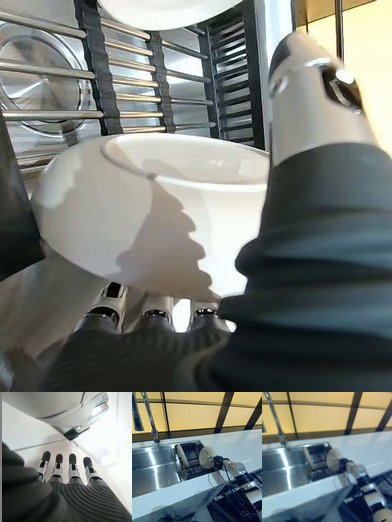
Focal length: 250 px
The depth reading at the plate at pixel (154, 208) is 8 cm.
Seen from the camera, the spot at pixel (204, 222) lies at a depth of 9 cm.
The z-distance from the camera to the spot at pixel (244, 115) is 36 cm.
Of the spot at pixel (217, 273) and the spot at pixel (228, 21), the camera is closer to the spot at pixel (217, 273).
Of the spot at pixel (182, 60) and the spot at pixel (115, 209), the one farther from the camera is the spot at pixel (182, 60).
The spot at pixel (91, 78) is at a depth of 21 cm.
